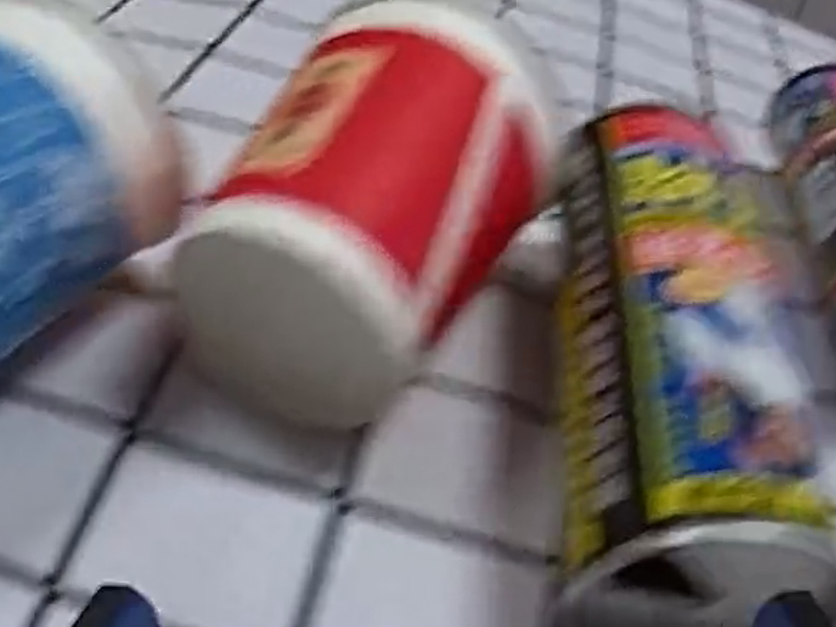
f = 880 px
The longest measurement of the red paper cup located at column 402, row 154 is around 10.2 centimeters.
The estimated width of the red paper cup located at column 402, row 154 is 5.5 centimeters.
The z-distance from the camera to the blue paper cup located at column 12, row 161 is 15.0 centimeters.
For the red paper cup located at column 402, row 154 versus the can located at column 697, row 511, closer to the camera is the can.
